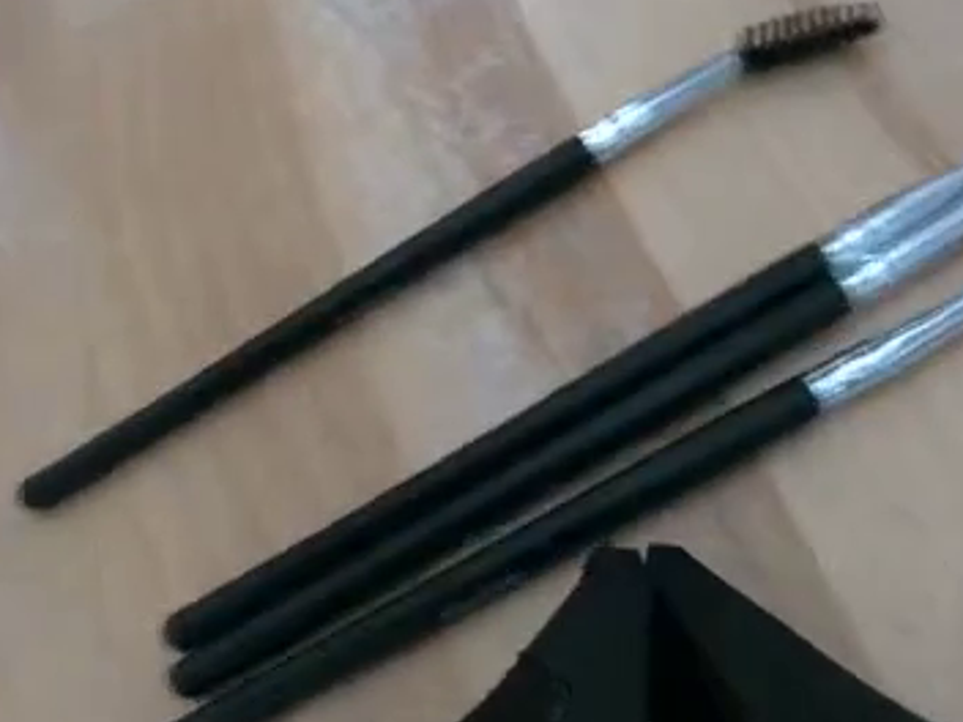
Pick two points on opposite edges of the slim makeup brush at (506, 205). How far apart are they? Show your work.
Real size ≈ 14.8 cm
Edges: (20, 488), (851, 6)
Size in the image = √((851 - 20)² + (488 - 6)²) = 961 px
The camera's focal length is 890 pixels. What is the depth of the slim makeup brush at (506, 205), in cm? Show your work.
Distance = focal length · real size / size in the image = 890 · 14.8 / 961 = 13.7 cm
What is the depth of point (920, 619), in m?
0.10
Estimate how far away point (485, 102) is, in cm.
15.1
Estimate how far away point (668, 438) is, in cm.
11.8
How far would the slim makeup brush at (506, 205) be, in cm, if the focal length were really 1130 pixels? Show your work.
Distance = focal length · real size / size in the image = 1130 · 14.8 / 961 = 17.4 cm
